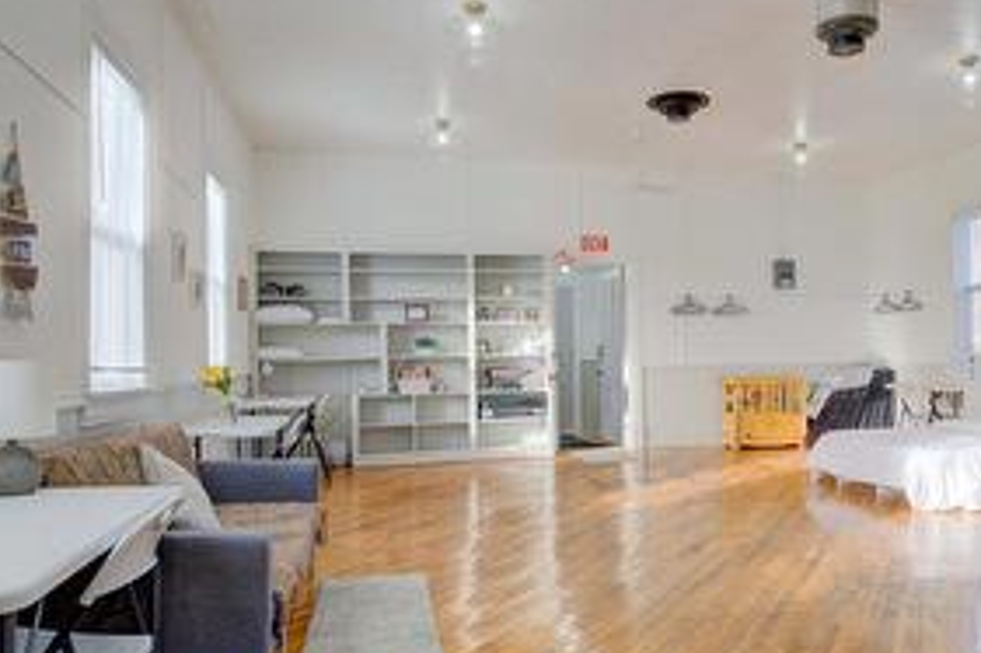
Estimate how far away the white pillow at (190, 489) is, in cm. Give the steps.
Edge pixels: (149, 443), (204, 530)
Actual span: about 38.0 cm
Span in the image = sqrt((204 - 149)^2 + (530 - 443)^2) = 103 px
Focal length: about 850 px
Depth = focal length * actual span / span in the image = 850 * 38.0 / 103 = 313.6 cm
